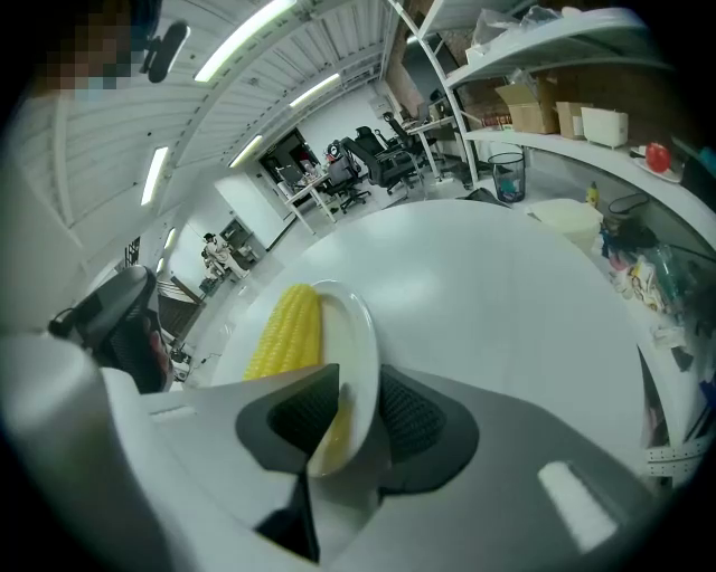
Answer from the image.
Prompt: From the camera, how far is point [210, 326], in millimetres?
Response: 2827 millimetres

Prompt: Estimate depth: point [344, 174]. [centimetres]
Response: 245.1 centimetres

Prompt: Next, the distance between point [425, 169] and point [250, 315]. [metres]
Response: 3.201 metres

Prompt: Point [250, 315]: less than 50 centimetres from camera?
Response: yes

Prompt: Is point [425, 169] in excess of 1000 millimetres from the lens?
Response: yes

